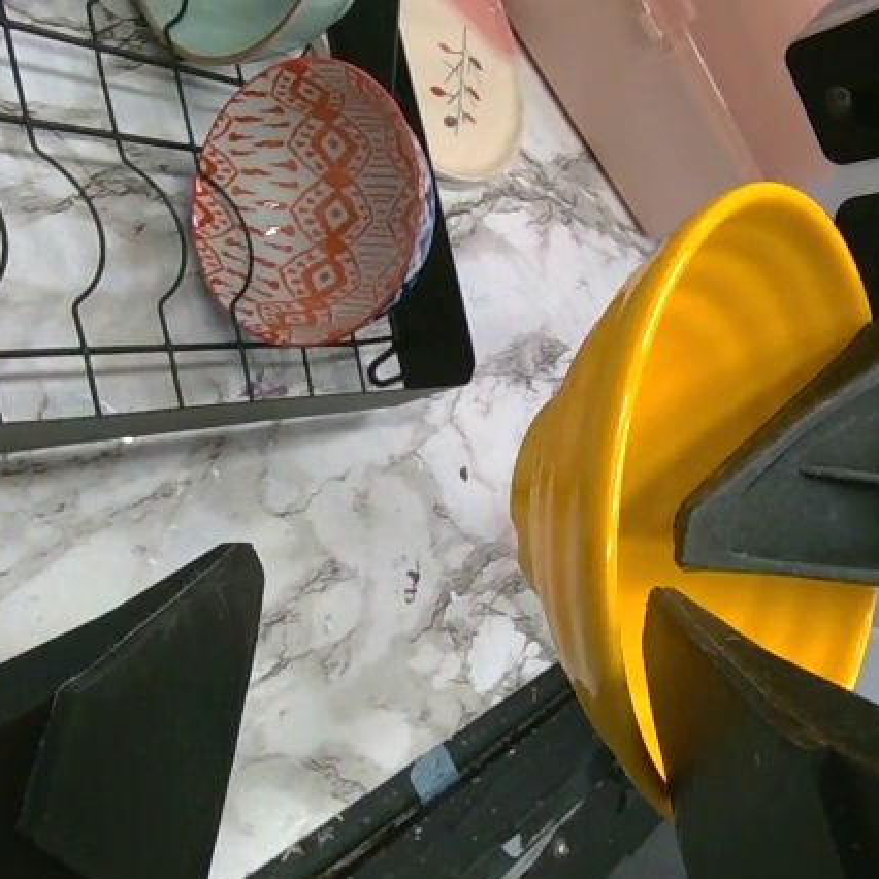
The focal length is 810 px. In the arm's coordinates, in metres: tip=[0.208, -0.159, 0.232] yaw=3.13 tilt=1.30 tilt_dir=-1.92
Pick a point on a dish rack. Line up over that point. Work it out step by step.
Dish rack: at (15, 304)
Spot straight below the gripper: (447, 606)
Error right in the image ≈ -0.017 m
Error up in the image ≈ 0.137 m
Image right, in the arm's axes = (cos(yaw), sin(yaw)) = (cos(3.13), sin(3.13)) = (-1.000, 0.012)
Image up, in the arm's axes = (-sin(yaw), cos(yaw)) = (-0.012, -1.000)
Move = error right × image right + error up × image up = -0.017 × (-1.000, 0.012) + 0.137 × (-0.012, -1.000) = (0.015, -0.137) m
Goal = tip + move = (0.208, -0.159) + (0.015, -0.137) = (0.223, -0.296) m
Length of the move = √(0.015² + (-0.137)²) = 0.138 m
Lined up already (within 0.02 m)? 0.138 ≥ 0.02, so no
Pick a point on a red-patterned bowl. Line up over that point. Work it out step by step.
Red-patterned bowl: at (308, 205)
Spot straight below the gripper: (447, 606)
Error right in the image ≈ 0.088 m (measured parallel to the ground, though from here the point appears left of the landing spot)
Error up in the image ≈ 0.219 m
Image right, in the arm's axes = (cos(yaw), sin(yaw)) = (cos(3.13), sin(3.13)) = (-1.000, 0.012)
Image up, in the arm's axes = (-sin(yaw), cos(yaw)) = (-0.012, -1.000)
Move = error right × image right + error up × image up = 0.088 × (-1.000, 0.012) + 0.219 × (-0.012, -1.000) = (-0.091, -0.218) m
Goal = tip + move = (0.208, -0.159) + (-0.091, -0.218) = (0.117, -0.377) m
Length of the move = √((-0.091)² + (-0.218)²) = 0.236 m
Lined up already (within 0.02 m)? 0.236 ≥ 0.02, so no
